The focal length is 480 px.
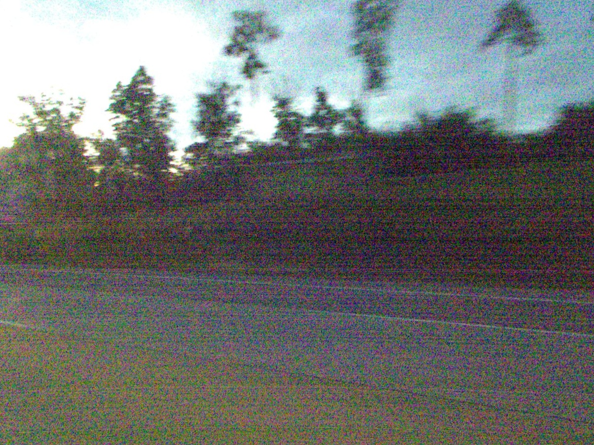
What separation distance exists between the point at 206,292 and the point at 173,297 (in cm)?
124

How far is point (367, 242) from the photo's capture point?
19.9 m

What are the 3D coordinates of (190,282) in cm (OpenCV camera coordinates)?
(-318, 173, 1421)

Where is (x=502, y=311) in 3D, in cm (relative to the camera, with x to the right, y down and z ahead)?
(390, 164, 959)

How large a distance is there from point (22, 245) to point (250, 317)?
89.8ft

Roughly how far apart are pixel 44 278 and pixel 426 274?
1289 centimetres

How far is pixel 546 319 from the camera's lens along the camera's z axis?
29.0 feet

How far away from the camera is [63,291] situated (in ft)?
38.2

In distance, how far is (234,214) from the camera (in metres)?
24.8

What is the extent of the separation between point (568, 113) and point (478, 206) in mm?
38139

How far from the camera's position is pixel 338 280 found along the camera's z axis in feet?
50.2

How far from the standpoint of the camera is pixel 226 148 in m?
79.0

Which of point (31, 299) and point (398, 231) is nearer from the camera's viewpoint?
point (31, 299)

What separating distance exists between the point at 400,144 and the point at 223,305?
5361cm

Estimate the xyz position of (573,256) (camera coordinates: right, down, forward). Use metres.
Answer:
(8.85, 1.04, 16.42)

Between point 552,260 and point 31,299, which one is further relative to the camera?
point 552,260

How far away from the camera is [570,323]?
28.1ft

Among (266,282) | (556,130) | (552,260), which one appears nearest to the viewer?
(266,282)

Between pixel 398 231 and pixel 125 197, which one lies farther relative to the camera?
pixel 125 197

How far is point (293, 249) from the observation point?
20679 millimetres

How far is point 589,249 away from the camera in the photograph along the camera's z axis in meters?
16.3

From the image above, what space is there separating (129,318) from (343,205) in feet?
51.3

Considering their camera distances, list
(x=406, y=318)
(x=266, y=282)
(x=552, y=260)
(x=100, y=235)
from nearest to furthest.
(x=406, y=318) → (x=266, y=282) → (x=552, y=260) → (x=100, y=235)
